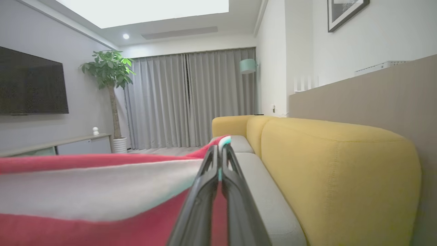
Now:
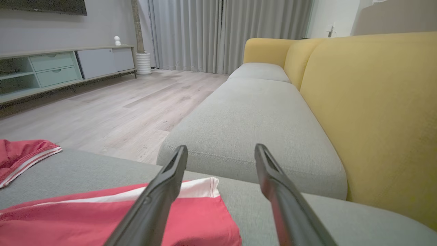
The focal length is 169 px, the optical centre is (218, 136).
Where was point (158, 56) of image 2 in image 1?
[134, 138]
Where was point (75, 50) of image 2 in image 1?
[55, 146]
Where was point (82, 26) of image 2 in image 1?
[63, 122]
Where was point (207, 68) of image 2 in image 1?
[181, 143]
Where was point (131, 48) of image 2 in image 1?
[108, 136]
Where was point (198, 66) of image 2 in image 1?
[173, 142]
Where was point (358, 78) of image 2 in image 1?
[290, 155]
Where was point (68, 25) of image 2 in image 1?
[50, 123]
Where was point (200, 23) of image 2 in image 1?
[171, 109]
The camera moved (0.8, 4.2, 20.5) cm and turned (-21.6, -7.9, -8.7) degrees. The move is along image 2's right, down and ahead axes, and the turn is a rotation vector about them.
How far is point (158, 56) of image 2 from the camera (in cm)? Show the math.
Match in image 1: (134, 138)
Lens distortion: small
With the camera's turn undone = (134, 138) rotated by (21.6, 7.9, 8.7) degrees = (162, 62)
Parallax in y = 62 − 56 = 6 px, too small to triangulate
Depth by eye ≈ 355.4 cm
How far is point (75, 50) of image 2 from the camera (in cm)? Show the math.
Match in image 1: (55, 146)
Lens distortion: too large to triangulate
Depth by eye ≈ 177.7 cm
